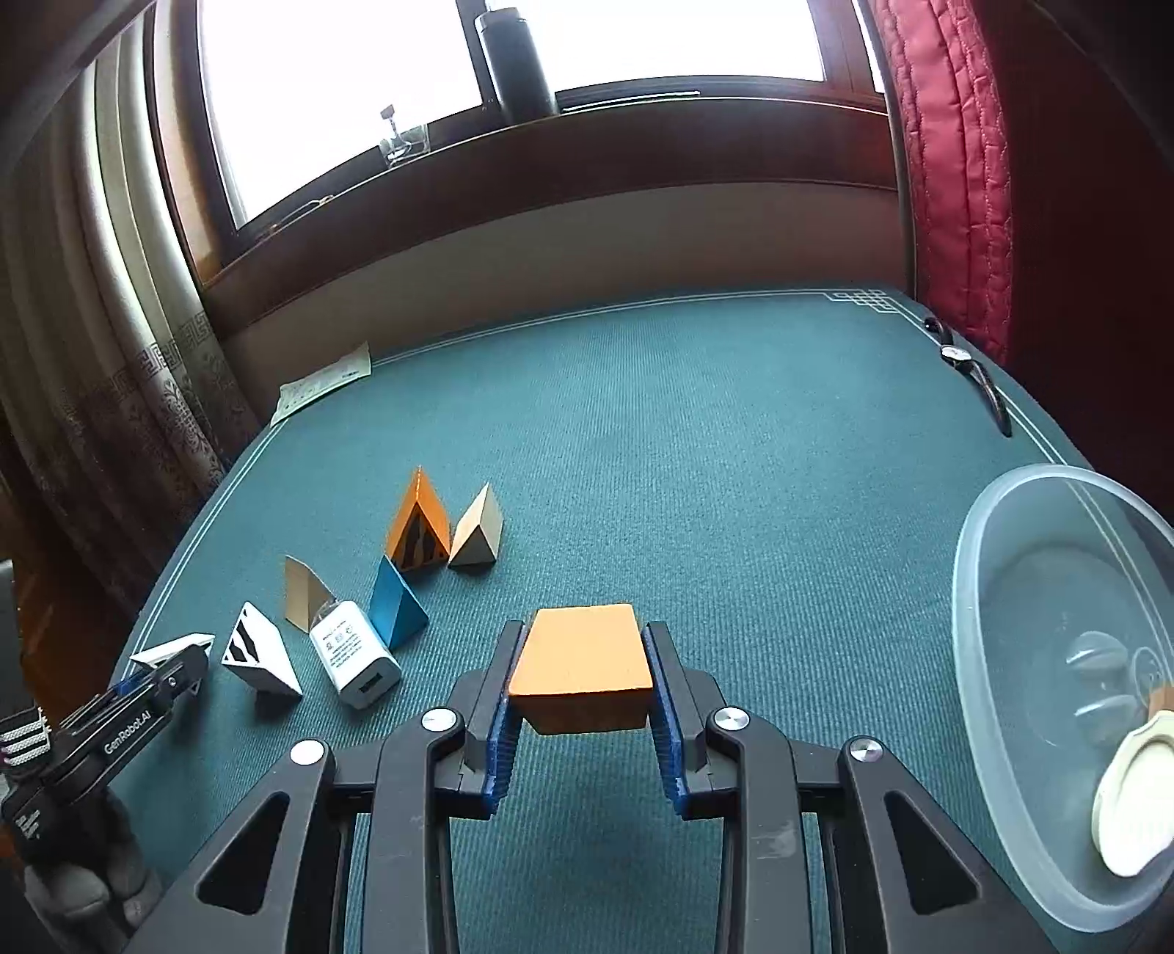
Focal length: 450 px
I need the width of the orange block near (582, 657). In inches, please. 1.2
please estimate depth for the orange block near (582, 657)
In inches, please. 3.8
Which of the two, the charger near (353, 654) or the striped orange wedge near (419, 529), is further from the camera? striped orange wedge
